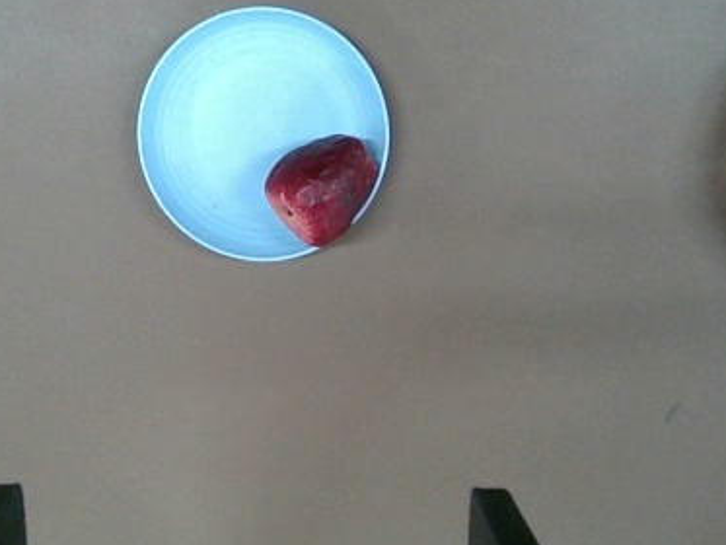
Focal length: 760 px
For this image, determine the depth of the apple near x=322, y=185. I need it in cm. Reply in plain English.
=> The apple near x=322, y=185 lies at roughly 55.5 centimetres from the camera.
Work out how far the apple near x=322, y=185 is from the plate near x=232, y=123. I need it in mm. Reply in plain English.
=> The distance of the apple near x=322, y=185 from the plate near x=232, y=123 is about 103 millimetres.
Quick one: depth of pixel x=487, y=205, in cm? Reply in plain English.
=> Pixel x=487, y=205 is at a depth of 62.5 centimetres.
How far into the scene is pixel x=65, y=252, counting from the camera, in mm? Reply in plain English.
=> Along the camera's viewing axis, pixel x=65, y=252 is 618 millimetres out.
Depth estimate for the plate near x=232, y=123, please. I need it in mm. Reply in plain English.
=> The plate near x=232, y=123 sits 599 millimetres from the camera.
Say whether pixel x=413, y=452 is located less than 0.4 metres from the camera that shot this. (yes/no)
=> no
